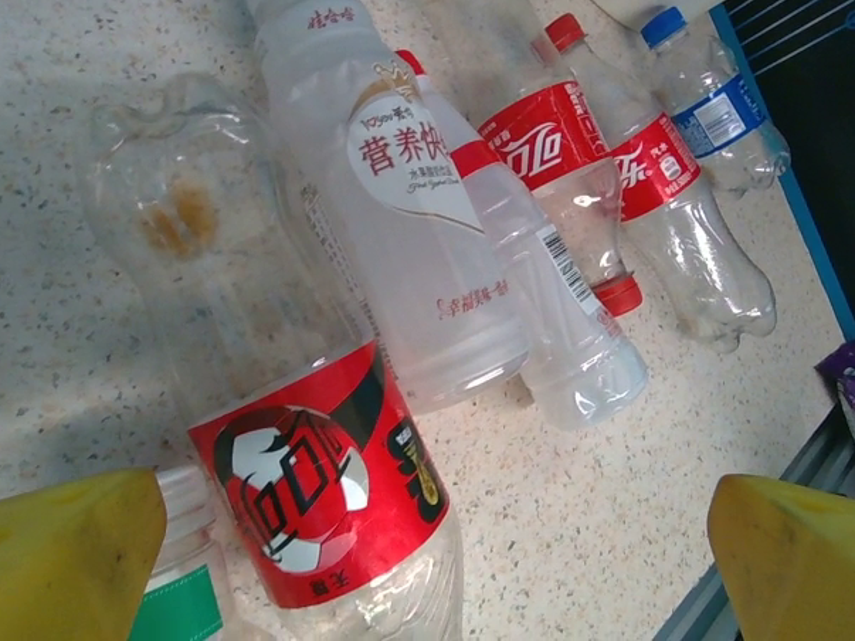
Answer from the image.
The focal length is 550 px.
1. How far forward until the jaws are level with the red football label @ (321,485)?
2 inches
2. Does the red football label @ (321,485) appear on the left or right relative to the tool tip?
Left
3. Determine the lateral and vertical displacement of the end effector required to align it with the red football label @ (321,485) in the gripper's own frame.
1 inch to the left; 2 inches down
